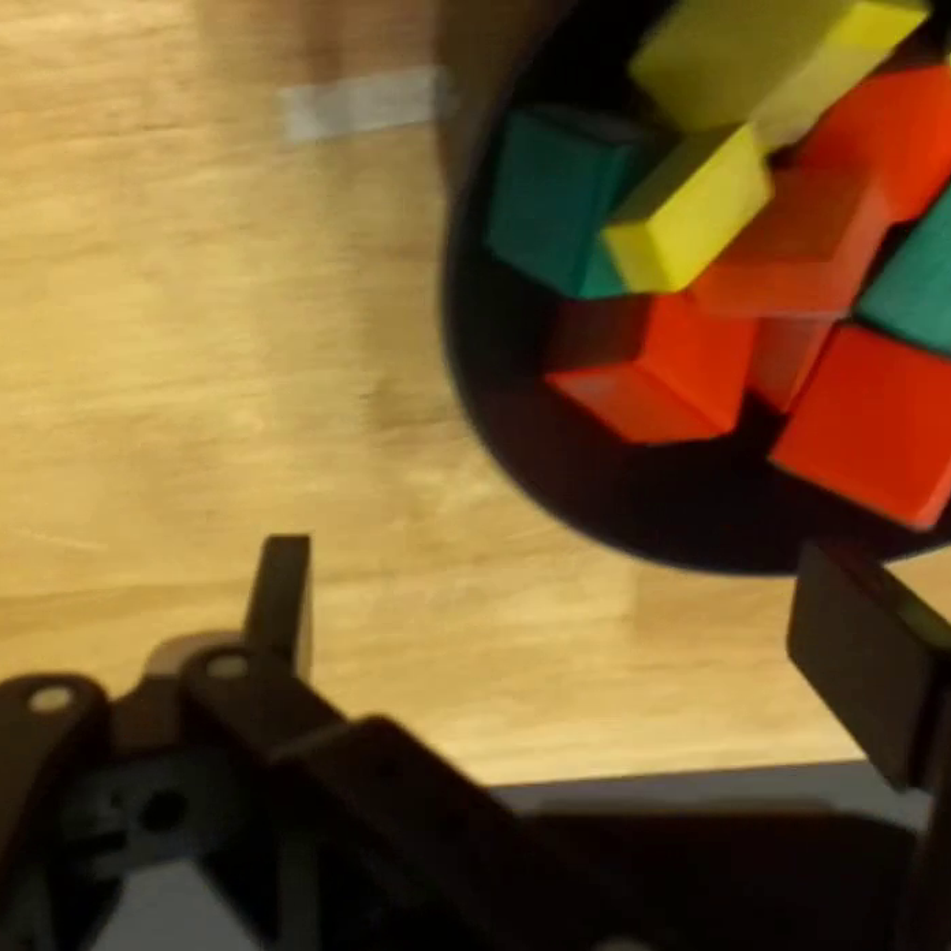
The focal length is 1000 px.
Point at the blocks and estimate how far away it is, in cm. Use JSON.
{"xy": [887, 424], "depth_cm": 23.4}
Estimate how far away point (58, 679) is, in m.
0.11
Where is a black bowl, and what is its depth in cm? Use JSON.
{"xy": [682, 511], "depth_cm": 24.7}
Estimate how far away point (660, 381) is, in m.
0.22
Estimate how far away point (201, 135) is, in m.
0.24
